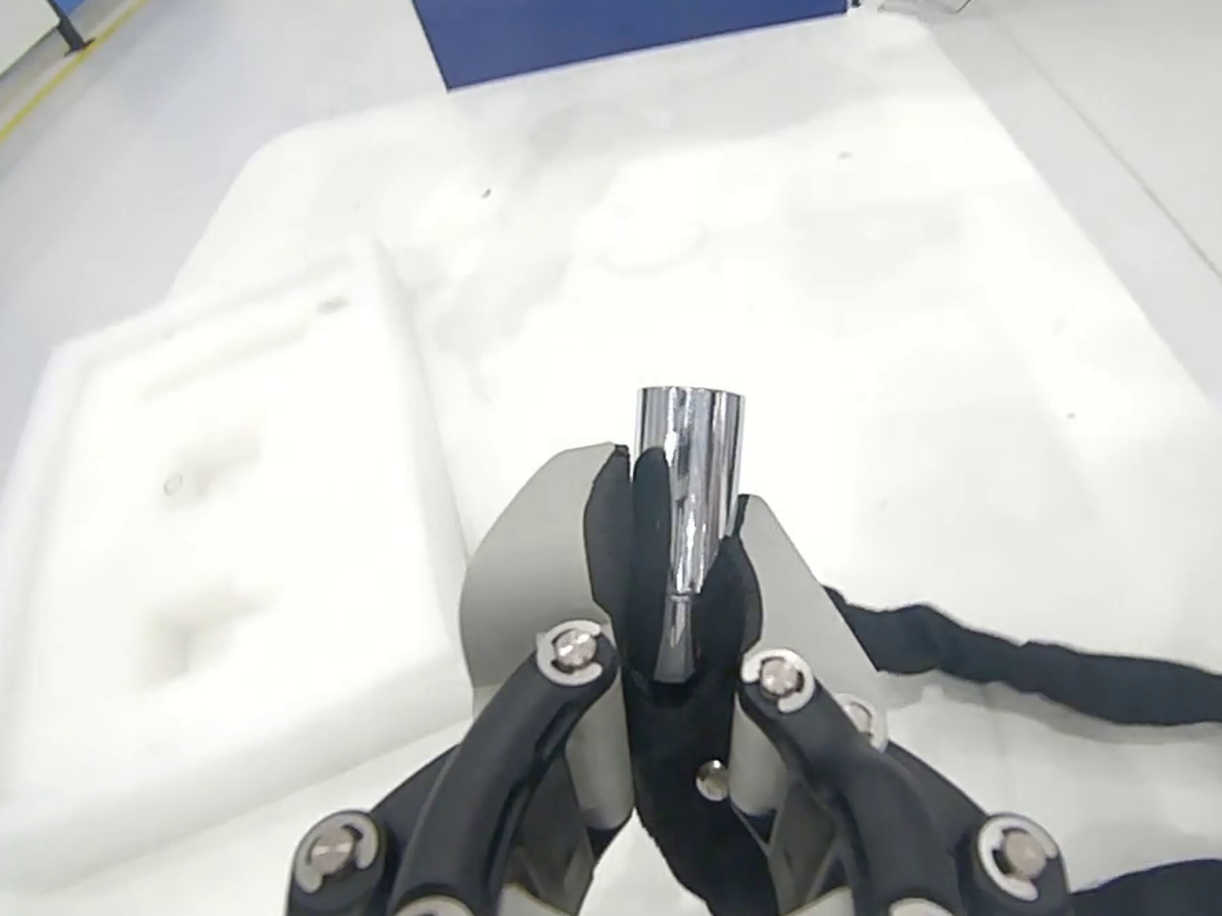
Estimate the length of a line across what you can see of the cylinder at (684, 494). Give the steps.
Physical span ≈ 5.1 cm
Edges: (673, 682), (691, 387)
Span in the image = √((691 - 673)² + (682 - 387)²) = 296 px
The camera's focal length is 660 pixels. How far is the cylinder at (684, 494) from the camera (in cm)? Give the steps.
Distance from the camera = focal length · physical span / span in the image = 660 · 5.1 / 296 = 11.4 cm
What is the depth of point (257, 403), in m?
0.33
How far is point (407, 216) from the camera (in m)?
0.47
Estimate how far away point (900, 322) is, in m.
0.34
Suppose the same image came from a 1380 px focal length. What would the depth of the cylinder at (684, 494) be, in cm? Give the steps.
Distance from the camera = focal length · physical span / span in the image = 1380 · 5.1 / 296 = 23.8 cm
